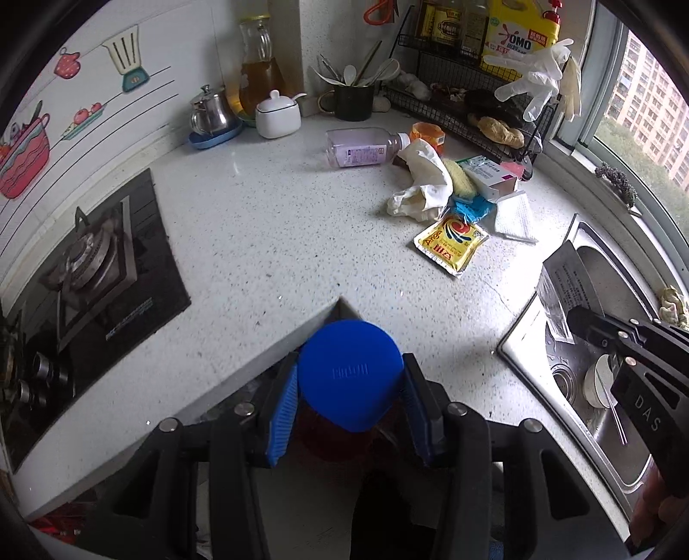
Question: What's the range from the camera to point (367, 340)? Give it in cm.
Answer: 10.8

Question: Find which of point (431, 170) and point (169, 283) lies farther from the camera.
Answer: point (431, 170)

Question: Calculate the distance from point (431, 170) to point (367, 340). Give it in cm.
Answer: 29.5

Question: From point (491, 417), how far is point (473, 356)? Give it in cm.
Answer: 6.5

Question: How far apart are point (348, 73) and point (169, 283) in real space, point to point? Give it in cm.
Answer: 52.9

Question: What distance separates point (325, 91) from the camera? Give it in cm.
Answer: 44.4

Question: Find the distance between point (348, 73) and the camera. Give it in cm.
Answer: 42.5

